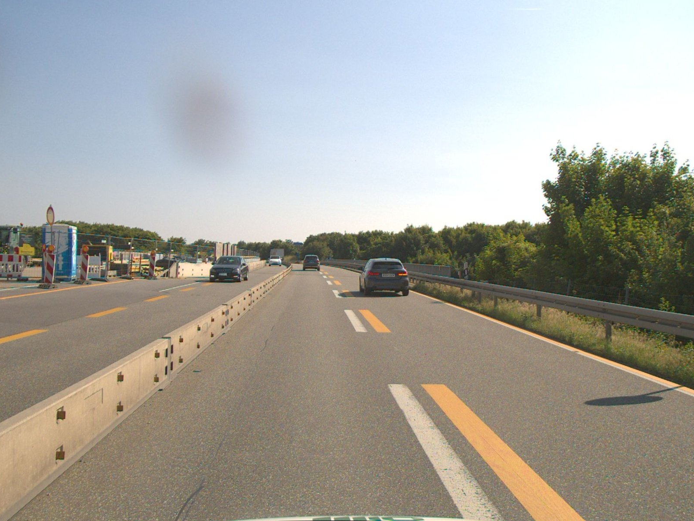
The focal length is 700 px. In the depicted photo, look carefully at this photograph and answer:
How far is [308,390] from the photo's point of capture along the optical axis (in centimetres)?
822

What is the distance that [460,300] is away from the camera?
24.4 m

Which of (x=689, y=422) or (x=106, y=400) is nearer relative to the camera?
(x=106, y=400)

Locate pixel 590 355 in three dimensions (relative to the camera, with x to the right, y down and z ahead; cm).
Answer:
(398, 148, 1154)

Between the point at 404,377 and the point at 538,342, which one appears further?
the point at 538,342

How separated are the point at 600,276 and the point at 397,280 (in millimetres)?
7613

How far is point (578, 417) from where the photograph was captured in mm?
7106

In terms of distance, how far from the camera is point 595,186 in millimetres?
26032

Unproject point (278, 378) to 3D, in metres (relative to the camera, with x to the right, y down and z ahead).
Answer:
(-0.88, 1.44, 8.94)

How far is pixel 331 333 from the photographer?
1429 cm

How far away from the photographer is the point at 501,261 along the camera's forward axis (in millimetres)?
37468

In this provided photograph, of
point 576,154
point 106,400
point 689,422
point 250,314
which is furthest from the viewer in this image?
point 576,154

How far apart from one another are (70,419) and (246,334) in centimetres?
927

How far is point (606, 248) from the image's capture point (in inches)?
889

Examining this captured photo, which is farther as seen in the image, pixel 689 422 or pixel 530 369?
pixel 530 369

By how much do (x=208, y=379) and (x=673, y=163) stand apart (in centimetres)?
2347

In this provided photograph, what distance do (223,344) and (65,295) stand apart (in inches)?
525

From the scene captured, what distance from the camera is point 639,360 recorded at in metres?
10.8

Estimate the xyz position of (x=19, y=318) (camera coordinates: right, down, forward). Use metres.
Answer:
(-7.48, 1.25, 15.81)

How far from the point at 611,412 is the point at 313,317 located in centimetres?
1139

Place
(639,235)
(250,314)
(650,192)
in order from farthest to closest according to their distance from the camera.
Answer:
1. (650,192)
2. (639,235)
3. (250,314)

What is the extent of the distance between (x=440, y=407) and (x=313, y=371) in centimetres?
257

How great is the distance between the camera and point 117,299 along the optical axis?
22.9 metres
